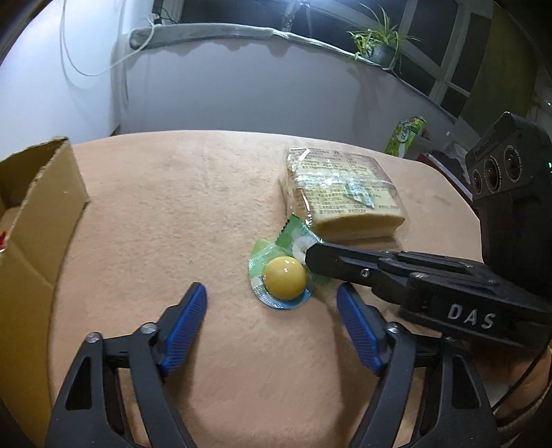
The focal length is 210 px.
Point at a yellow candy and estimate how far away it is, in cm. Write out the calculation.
Pixel: (284, 274)
Edges: (283, 256), (286, 299)
Apparent span = √((286 - 283)² + (299 - 256)²) = 43 px
Actual span ≈ 2.7 cm
Distance = focal length × actual span / apparent span = 210 × 2.7 / 43 = 13.2 cm
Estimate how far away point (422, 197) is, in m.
0.28
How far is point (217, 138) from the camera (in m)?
0.25
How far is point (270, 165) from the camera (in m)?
0.23
